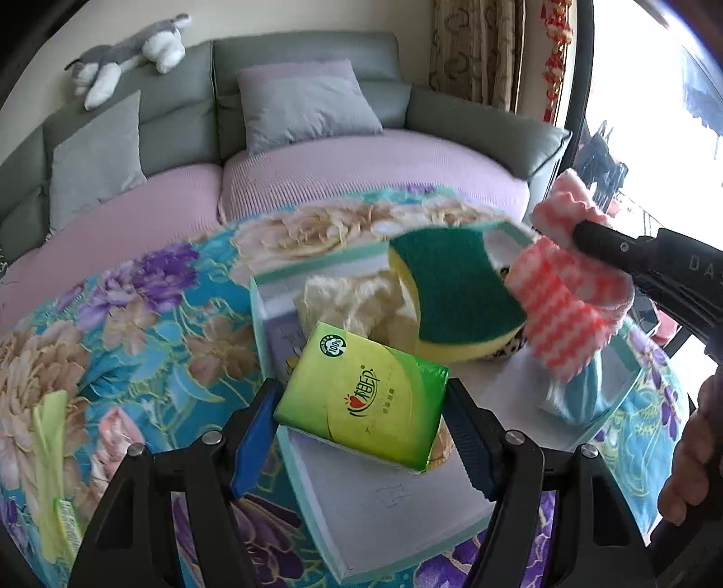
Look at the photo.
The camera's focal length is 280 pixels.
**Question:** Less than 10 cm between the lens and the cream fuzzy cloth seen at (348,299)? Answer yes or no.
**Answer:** No

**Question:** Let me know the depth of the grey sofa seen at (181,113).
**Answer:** The camera is 60.1 cm from the grey sofa seen at (181,113).

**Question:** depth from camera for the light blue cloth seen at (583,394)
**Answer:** Its depth is about 15.1 cm.

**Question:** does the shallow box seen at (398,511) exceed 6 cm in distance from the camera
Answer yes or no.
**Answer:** Yes

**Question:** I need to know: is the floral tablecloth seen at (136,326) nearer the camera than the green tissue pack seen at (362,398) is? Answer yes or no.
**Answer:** No

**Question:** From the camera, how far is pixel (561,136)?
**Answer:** It's roughly 56.3 cm from the lens.

